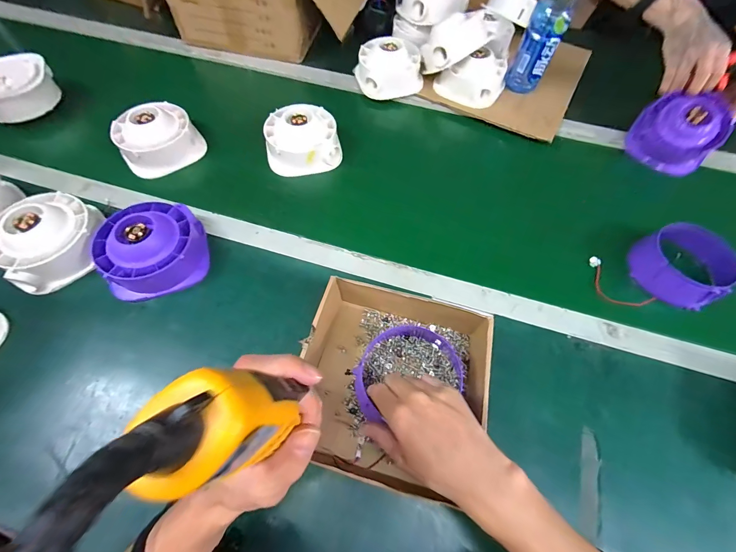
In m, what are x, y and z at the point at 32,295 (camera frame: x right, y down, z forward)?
(-0.473, 0.027, 0.454)

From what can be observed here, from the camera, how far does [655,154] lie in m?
0.625

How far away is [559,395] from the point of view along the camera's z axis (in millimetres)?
416

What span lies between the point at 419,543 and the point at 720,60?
90.6 centimetres

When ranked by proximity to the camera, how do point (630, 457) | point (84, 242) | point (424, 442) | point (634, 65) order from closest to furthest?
point (424, 442) → point (630, 457) → point (84, 242) → point (634, 65)

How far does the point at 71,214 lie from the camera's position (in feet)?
1.507

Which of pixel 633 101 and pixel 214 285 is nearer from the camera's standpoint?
pixel 214 285

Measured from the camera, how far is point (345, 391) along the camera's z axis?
401 mm

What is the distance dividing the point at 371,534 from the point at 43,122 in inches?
36.58

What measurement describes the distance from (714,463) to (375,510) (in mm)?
412

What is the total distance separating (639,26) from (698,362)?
659mm

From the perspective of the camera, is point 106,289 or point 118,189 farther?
point 118,189

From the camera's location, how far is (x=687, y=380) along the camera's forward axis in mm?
434

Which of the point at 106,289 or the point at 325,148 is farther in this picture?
the point at 325,148

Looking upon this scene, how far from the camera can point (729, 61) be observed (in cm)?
58.2

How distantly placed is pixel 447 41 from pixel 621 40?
1.277ft

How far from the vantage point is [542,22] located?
61.0cm

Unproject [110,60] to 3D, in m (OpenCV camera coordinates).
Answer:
(-0.519, -0.435, 0.650)

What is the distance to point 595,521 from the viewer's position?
35.1 centimetres

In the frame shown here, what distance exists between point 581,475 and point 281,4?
0.911m

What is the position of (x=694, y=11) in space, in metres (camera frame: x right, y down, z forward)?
(0.588, -0.477, 0.580)

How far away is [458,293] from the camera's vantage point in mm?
482

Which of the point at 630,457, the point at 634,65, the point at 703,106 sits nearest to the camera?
the point at 630,457
